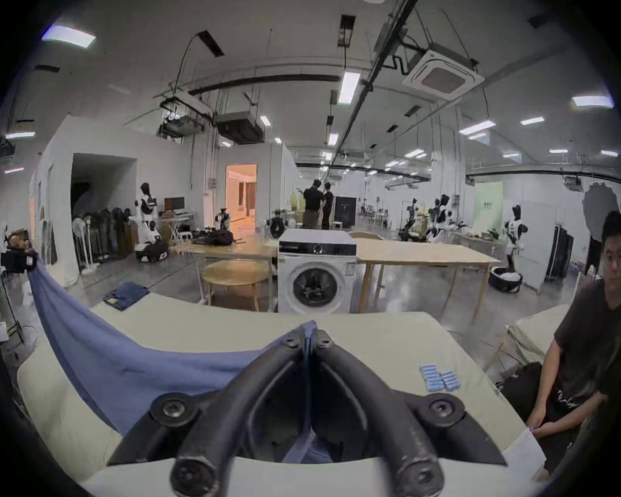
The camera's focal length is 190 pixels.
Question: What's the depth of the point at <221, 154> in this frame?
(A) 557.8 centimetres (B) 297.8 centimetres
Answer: A

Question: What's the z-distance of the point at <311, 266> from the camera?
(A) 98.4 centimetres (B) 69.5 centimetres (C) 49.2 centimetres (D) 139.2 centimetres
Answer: D

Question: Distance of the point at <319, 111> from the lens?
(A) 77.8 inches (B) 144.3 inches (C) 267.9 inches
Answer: C

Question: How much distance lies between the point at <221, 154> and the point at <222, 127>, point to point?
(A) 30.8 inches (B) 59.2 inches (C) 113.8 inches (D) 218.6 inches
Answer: B

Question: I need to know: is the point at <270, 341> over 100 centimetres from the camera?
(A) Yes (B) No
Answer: B

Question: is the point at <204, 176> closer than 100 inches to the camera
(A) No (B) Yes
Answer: A

